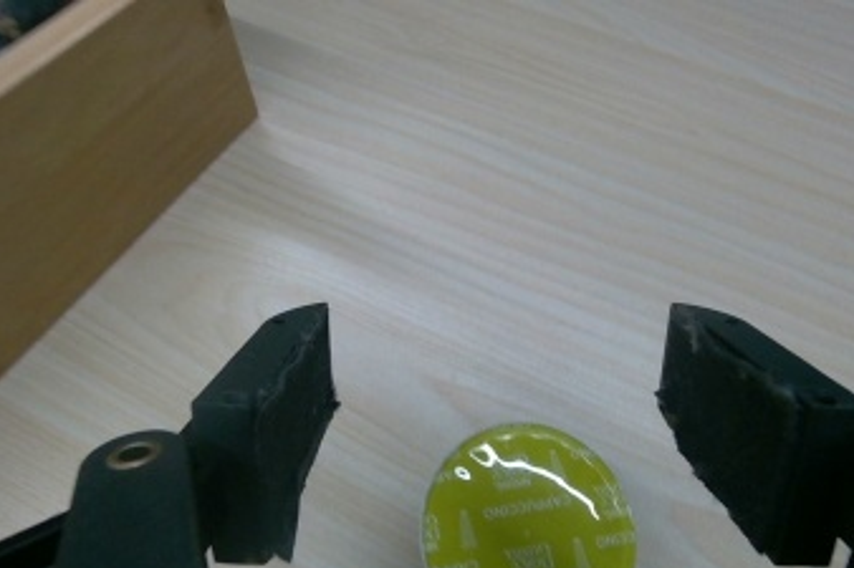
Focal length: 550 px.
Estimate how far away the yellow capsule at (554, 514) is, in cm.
13.8
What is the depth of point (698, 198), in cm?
23.8
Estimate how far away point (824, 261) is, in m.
0.22
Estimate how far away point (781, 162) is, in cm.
25.3
